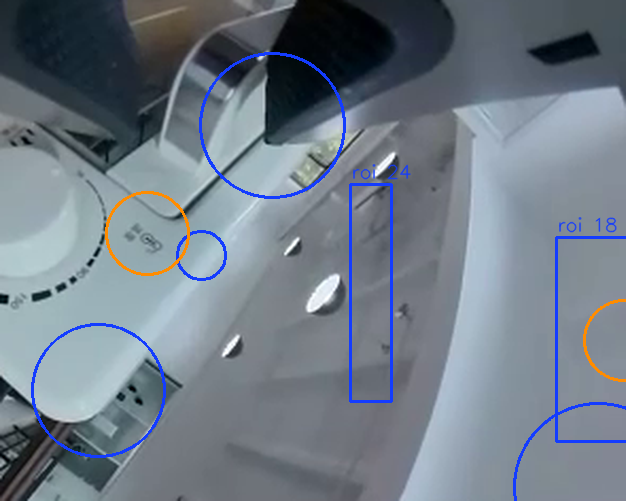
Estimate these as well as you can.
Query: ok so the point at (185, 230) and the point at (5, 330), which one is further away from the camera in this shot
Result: point at (185, 230)
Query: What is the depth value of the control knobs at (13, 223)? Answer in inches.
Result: 2.4
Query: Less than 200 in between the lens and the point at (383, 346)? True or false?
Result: true
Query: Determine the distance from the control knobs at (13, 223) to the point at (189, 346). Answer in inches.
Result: 244.6
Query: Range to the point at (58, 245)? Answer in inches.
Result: 2.8
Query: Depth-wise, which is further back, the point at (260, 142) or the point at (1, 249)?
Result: point at (260, 142)
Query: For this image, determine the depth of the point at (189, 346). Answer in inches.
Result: 219.5
